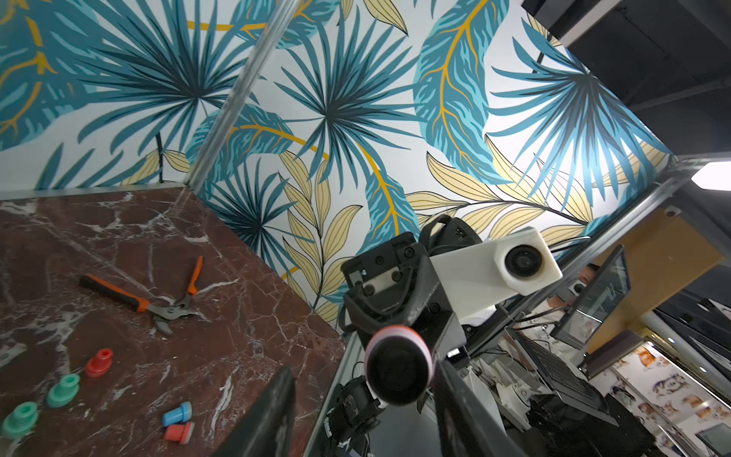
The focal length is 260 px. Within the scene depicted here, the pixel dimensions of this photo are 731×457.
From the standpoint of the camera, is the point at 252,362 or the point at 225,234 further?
the point at 225,234

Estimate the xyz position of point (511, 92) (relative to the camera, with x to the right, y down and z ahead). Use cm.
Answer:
(36.8, -31.7, 64.1)

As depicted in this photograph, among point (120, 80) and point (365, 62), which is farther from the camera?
point (365, 62)

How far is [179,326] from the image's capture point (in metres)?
0.515

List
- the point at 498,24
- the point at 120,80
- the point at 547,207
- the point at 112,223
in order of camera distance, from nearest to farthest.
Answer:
the point at 120,80, the point at 112,223, the point at 498,24, the point at 547,207

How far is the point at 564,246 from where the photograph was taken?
0.696 m

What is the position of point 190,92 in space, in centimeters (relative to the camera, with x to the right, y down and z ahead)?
(-45.9, -33.3, 67.3)

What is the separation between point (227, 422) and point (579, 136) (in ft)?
3.151

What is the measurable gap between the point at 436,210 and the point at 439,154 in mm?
147

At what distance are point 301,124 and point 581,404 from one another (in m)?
1.042

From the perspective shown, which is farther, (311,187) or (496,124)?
(311,187)

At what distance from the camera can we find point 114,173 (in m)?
0.647

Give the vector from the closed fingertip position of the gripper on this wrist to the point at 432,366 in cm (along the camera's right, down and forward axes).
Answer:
(2.5, -0.2, 0.0)

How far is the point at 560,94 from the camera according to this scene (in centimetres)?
62.2

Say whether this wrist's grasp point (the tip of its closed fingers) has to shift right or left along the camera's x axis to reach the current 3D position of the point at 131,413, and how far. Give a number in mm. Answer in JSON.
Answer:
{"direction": "left", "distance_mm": 349}

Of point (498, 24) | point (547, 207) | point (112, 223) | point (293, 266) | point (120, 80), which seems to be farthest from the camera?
point (293, 266)

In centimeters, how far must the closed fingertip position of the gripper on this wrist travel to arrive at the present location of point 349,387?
50.6

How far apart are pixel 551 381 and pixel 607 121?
0.604 metres

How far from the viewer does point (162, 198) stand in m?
0.728

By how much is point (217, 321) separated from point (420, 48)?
0.799 meters

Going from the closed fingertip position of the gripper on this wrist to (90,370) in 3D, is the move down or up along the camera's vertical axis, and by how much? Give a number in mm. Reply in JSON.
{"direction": "down", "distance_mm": 146}

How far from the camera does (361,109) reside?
728mm

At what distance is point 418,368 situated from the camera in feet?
0.322

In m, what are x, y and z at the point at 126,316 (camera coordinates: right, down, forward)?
(-0.434, 0.151, 0.465)

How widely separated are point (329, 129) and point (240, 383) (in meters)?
0.636

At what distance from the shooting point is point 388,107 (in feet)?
2.331

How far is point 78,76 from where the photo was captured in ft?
1.543
